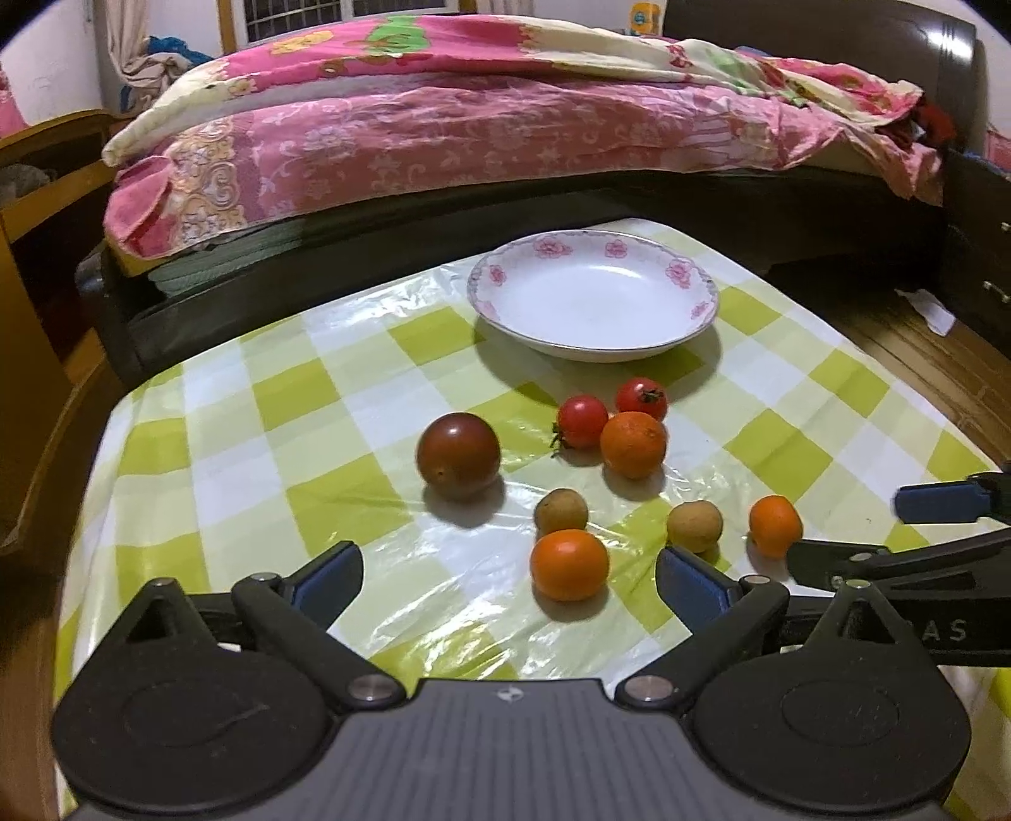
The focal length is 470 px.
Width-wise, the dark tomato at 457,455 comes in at 4 centimetres.
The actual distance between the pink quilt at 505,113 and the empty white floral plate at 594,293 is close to 20 centimetres.
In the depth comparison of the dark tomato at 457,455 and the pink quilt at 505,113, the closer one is the dark tomato.
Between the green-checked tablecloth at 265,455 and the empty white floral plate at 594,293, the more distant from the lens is the empty white floral plate.
